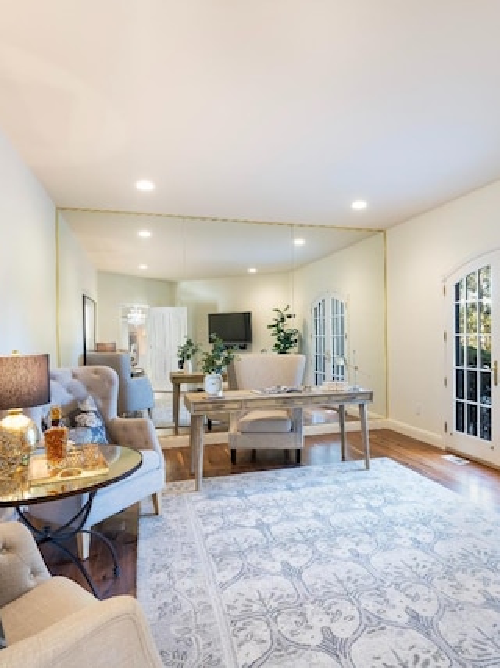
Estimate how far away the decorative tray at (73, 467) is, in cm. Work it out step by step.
Edge pixels: (27, 470), (106, 457)
Real size ≈ 35.9 cm
Apparent size = sqrt((106 - 27)^2 + (470 - 457)^2) = 80 px
Focal length ≈ 430 px
Distance from the camera = focal length * real size / apparent size = 430 * 35.9 / 80 = 193.0 cm
